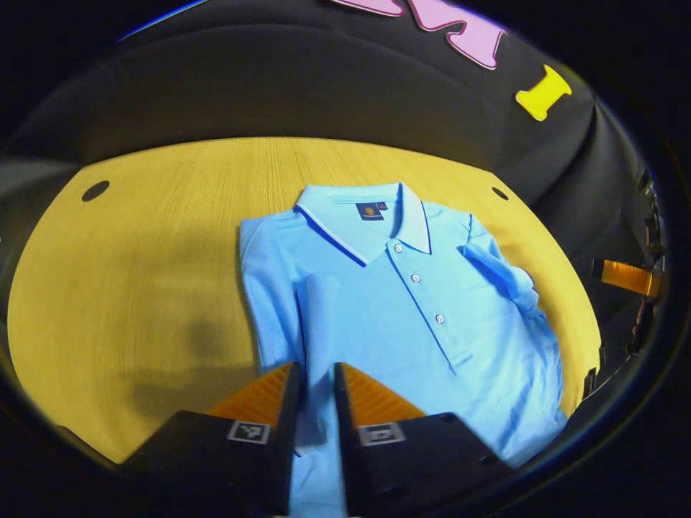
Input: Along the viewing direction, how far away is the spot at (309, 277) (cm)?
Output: approximately 17.4 cm
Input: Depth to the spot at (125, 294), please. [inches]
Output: approximately 5.1 in
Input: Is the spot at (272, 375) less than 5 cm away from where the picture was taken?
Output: no
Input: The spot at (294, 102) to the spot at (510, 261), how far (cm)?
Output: approximately 44.7 cm
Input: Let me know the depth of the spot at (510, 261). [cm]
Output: approximately 30.1 cm
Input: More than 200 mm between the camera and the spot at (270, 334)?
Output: no
